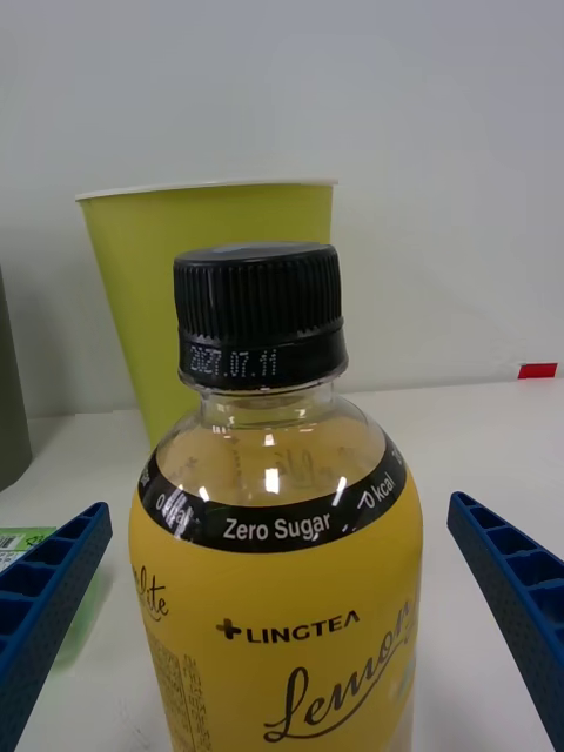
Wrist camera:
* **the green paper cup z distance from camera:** 0.299 m
